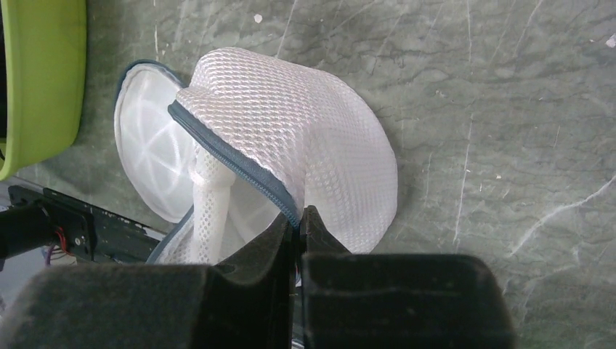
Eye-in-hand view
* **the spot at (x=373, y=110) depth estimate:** 9 in
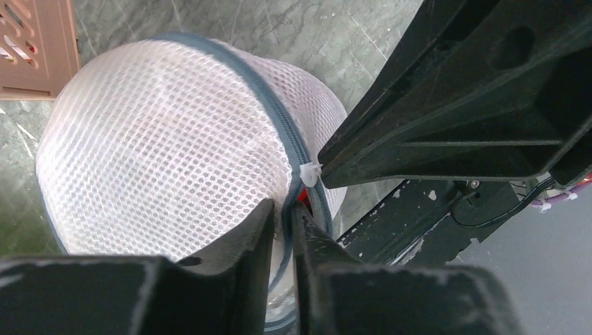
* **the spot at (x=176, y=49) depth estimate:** 6 in
